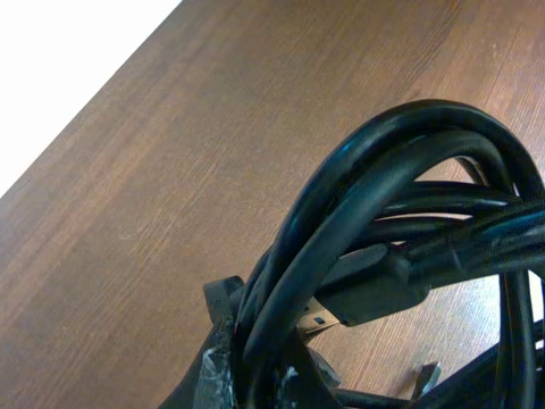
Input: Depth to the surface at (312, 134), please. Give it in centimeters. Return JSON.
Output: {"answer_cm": 46}
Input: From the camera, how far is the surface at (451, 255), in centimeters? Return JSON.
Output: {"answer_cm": 8}
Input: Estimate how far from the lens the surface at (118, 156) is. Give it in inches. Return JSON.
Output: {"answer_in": 19}
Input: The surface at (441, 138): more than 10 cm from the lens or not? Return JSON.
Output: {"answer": false}
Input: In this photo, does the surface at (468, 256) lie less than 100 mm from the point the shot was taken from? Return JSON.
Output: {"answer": true}
